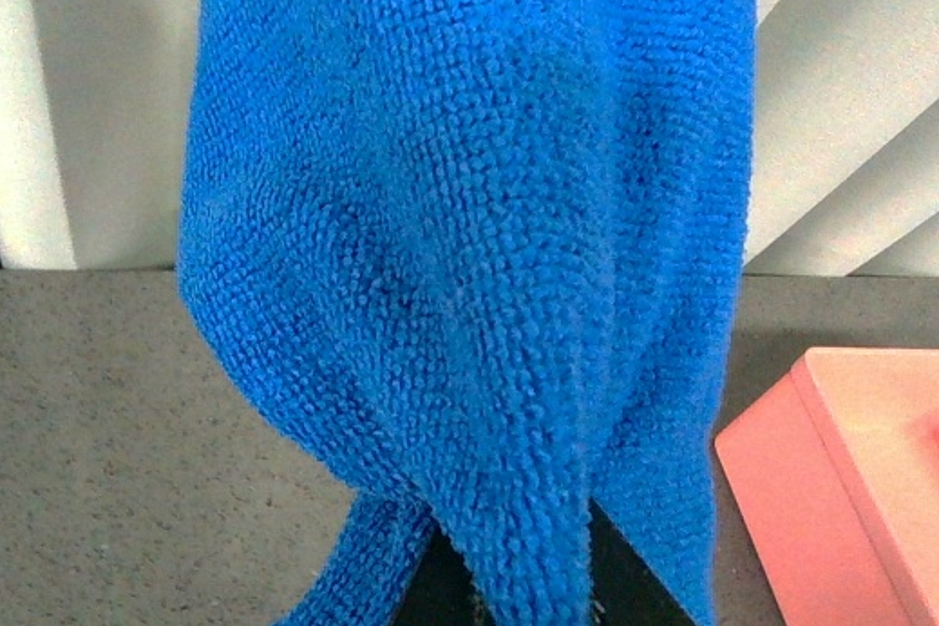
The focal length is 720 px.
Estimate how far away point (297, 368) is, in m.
0.10
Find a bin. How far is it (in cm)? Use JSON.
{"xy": [874, 511], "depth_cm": 36.0}
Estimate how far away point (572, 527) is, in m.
0.07
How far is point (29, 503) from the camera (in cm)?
33.4
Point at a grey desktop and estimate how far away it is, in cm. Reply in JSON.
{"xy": [44, 491], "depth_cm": 33.9}
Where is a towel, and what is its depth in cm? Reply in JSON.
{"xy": [462, 254], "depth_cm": 7.9}
